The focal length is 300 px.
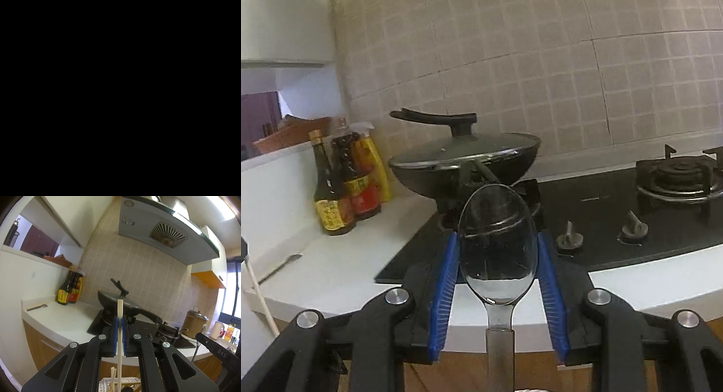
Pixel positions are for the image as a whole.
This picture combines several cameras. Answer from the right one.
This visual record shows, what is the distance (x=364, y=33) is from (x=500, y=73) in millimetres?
479

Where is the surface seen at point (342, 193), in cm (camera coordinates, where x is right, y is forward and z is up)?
(-36.3, 72.0, 0.0)

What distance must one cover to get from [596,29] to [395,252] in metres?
0.74

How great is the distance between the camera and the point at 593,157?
2.598ft

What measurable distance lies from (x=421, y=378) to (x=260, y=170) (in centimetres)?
57.7

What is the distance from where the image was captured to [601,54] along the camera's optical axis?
0.70 m

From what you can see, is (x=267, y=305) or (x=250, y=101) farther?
(x=250, y=101)

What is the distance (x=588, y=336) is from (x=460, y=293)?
343mm

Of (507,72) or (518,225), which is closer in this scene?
(518,225)

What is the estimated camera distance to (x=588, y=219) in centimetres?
50.2

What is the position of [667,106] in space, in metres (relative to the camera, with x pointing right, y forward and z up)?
(0.522, 0.705, 0.244)

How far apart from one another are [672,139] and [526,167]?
507 millimetres

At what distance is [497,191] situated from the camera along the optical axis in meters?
0.13

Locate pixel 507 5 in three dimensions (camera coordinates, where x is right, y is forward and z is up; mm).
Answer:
(67, 710, 524)

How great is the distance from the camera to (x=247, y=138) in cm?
109.2

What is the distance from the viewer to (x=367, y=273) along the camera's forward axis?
1.623ft

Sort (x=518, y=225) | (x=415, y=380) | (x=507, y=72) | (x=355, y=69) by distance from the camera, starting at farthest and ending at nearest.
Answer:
(x=355, y=69) → (x=507, y=72) → (x=415, y=380) → (x=518, y=225)

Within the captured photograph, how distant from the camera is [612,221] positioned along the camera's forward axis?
46.8 cm

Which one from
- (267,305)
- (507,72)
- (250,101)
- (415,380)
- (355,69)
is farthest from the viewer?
(250,101)

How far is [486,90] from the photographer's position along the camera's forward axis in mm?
810

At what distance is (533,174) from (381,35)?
64.2cm

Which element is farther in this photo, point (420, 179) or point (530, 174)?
point (530, 174)

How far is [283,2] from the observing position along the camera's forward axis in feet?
1.94
